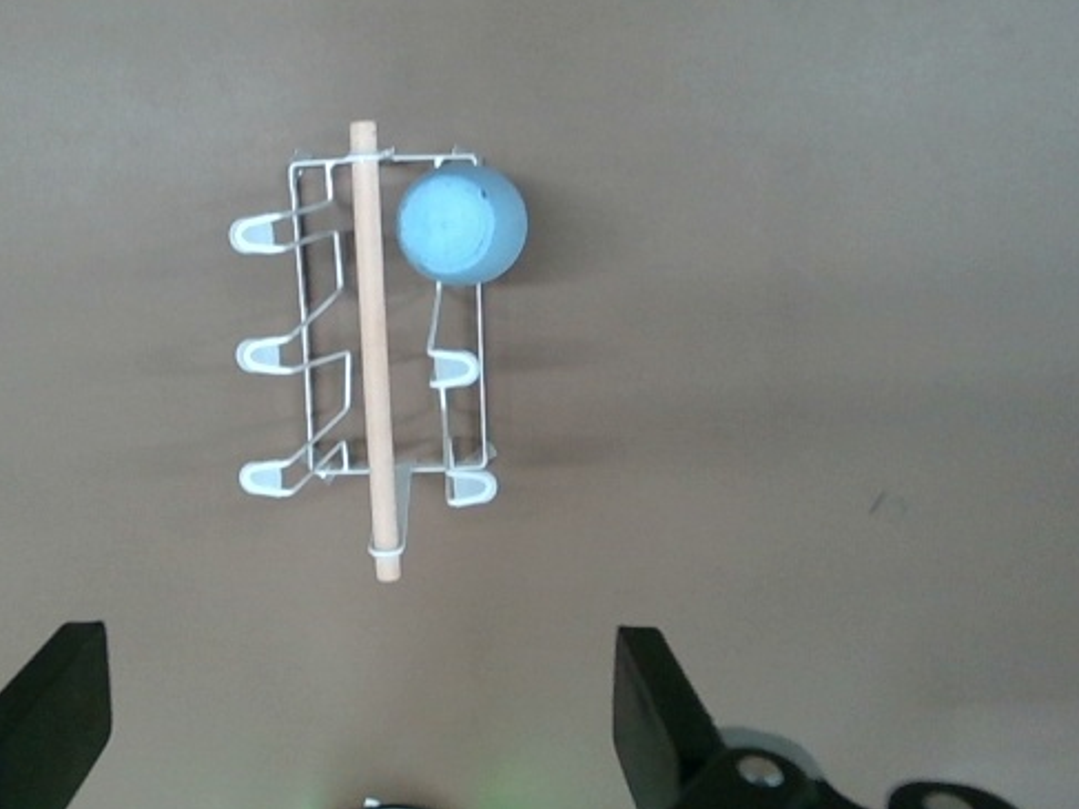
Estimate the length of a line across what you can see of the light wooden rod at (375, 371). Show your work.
Physical size ≈ 25.1 cm
Edge pixels: (363, 120), (386, 580)
Apparent size = sqrt((386 - 363)^2 + (580 - 120)^2) = 461 px
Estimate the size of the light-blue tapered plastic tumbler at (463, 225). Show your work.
Physical size ≈ 6.5 cm
Edge pixels: (463, 165), (463, 284)
Apparent size = 284 - 165 = 119 px
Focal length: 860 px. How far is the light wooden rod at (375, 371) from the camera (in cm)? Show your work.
Distance from the camera = focal length * physical size / apparent size = 860 * 25.1 / 461 = 46.8 cm
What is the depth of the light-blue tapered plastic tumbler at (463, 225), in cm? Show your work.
Distance from the camera = focal length * physical size / apparent size = 860 * 6.5 / 119 = 47.0 cm
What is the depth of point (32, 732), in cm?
12.1
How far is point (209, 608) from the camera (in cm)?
68.4
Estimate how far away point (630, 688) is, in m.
0.14
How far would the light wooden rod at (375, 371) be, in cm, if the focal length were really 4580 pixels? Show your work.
Distance from the camera = focal length * physical size / apparent size = 4580 * 25.1 / 461 = 249.4 cm
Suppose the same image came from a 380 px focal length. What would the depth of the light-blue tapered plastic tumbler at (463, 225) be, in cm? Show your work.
Distance from the camera = focal length * physical size / apparent size = 380 * 6.5 / 119 = 20.8 cm
